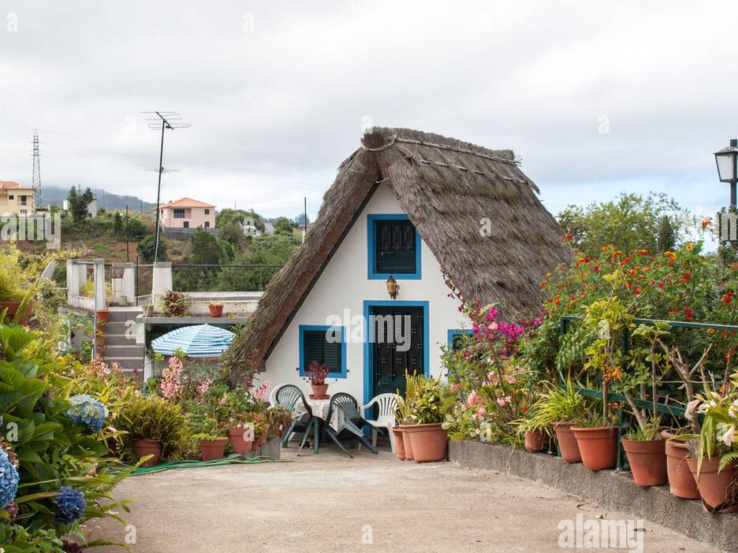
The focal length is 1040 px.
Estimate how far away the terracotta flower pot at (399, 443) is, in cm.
1267.2
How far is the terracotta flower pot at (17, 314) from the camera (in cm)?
673.8
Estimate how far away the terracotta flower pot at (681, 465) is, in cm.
602.7
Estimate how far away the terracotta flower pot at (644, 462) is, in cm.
645.7
